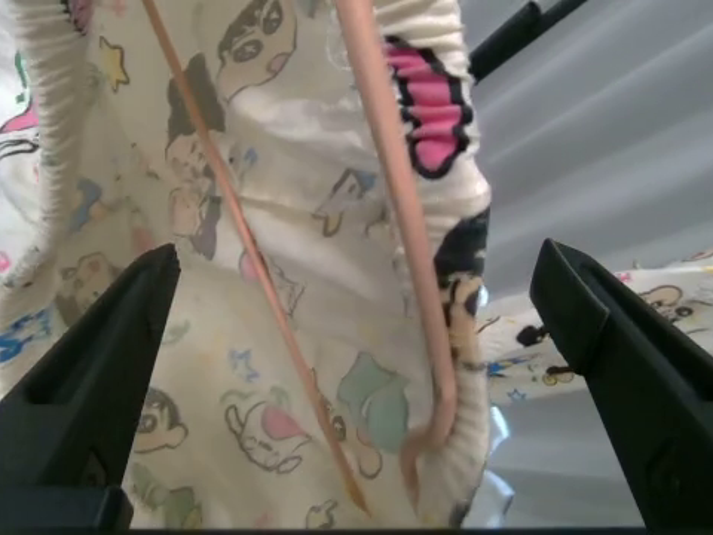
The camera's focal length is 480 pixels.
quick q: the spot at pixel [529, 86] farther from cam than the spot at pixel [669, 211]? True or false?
True
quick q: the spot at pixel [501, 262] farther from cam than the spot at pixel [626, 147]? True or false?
True
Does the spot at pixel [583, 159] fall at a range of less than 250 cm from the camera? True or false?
True
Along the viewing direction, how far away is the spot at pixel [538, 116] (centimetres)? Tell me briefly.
That's 137 cm.
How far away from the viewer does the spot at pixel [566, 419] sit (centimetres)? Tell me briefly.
125 cm from the camera.
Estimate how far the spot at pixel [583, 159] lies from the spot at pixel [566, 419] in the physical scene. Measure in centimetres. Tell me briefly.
Best guess: 66 cm.
